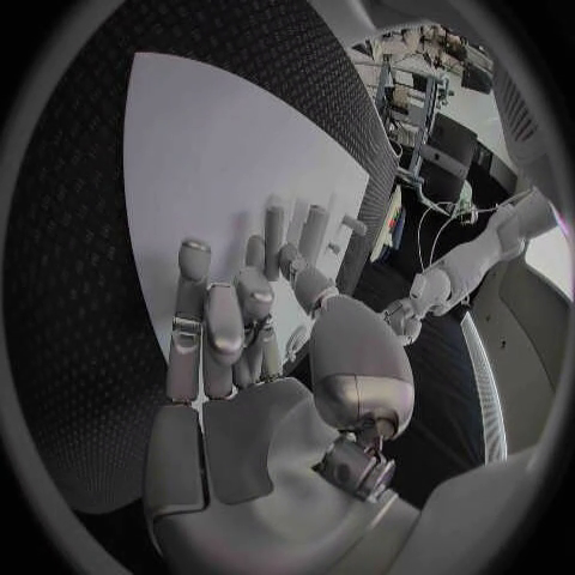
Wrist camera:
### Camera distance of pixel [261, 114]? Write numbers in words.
four inches

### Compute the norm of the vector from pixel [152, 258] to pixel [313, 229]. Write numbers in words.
six inches

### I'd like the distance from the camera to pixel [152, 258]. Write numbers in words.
three inches

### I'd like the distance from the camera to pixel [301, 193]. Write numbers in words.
six inches

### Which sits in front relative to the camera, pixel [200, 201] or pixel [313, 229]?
pixel [200, 201]

